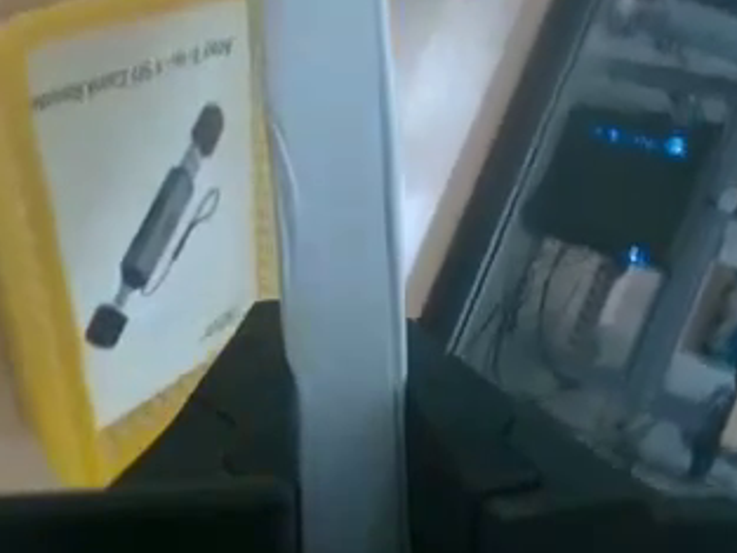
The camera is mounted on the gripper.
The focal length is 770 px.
Q: Can you tell me whether the surface at 563,191 or the white card located at 142,210 is closer to the camera?
A: It looks like the white card located at 142,210 is nearer.
Q: Going by depth from the camera, is the surface at 493,149 the nearer one relative to the surface at 41,464?
A: no
Q: The surface at 439,401 is how far from the camera?
A: That's 8.0 centimetres.
